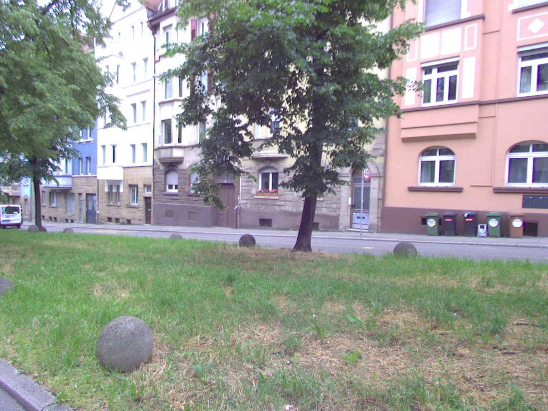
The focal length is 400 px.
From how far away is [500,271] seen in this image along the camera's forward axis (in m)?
6.58

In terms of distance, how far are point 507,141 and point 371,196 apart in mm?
5636

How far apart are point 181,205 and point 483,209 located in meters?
18.4

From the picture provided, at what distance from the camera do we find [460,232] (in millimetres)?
16463

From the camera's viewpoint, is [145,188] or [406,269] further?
[145,188]

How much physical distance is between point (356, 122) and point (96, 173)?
32560mm

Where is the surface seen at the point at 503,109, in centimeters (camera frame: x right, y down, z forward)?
(858, -352, 1569)

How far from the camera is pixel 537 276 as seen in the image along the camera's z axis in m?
5.94

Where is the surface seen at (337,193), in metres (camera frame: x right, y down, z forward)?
(1.23, -0.22, 7.92)

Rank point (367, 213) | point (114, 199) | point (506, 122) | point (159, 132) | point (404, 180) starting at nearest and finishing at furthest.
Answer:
point (506, 122), point (404, 180), point (367, 213), point (159, 132), point (114, 199)

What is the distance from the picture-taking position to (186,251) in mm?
9663

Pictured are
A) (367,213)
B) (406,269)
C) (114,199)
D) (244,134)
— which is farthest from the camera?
(114,199)

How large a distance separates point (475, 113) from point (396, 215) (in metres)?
4.97

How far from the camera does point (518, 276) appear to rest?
20.1 feet

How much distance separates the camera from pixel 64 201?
128ft

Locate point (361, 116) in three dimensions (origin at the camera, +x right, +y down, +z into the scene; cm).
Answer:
(169, -169, 796)

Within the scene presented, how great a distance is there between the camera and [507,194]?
15671 millimetres

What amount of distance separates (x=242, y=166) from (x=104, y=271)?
4.05 metres

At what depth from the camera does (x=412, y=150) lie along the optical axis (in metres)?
17.7

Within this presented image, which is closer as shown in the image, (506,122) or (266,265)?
(266,265)

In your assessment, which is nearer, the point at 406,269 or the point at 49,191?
the point at 406,269

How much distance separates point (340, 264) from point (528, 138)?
11770mm

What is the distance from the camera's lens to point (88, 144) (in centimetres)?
3570
